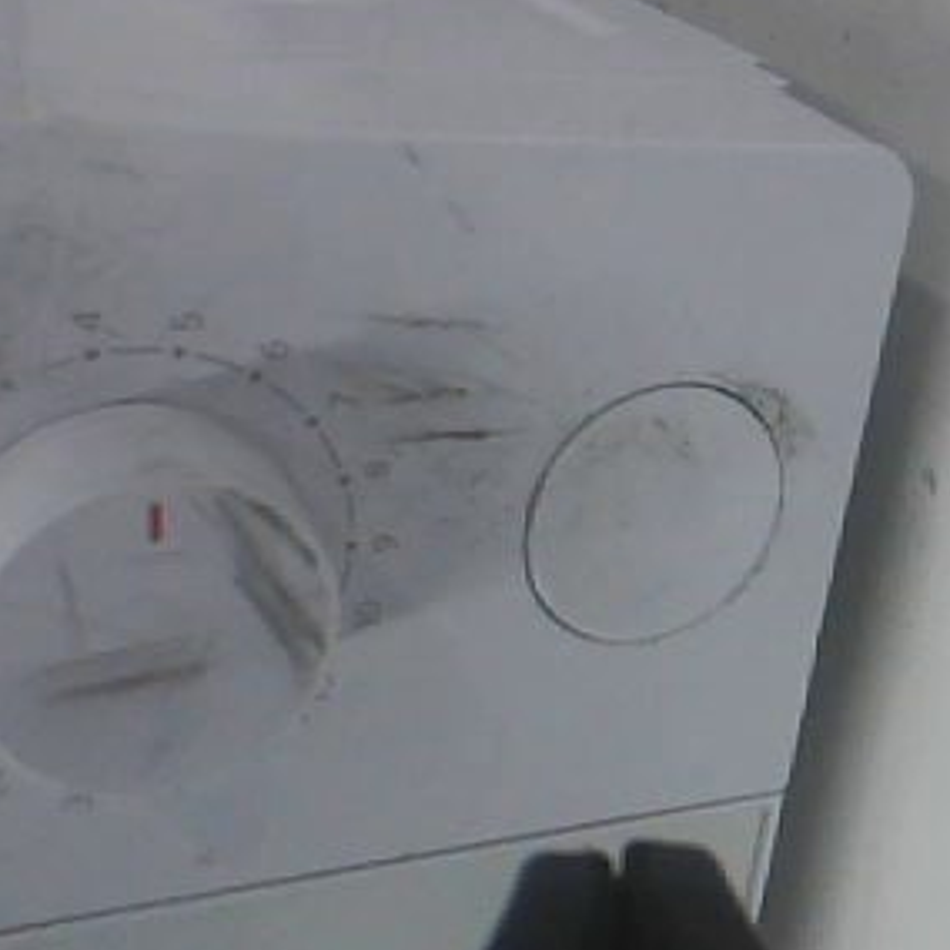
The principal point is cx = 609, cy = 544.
1. What is the 3D position of the round dial relative to the camera, given as x, y, z in inches with axes x right, y up, z backward?
(-1.8, -0.2, -6.3)
2. What is the 3D position of the flat circular button relative to the camera, given as x, y, z in inches with axes x right, y up, z backward?
(0.2, 0.1, -8.1)
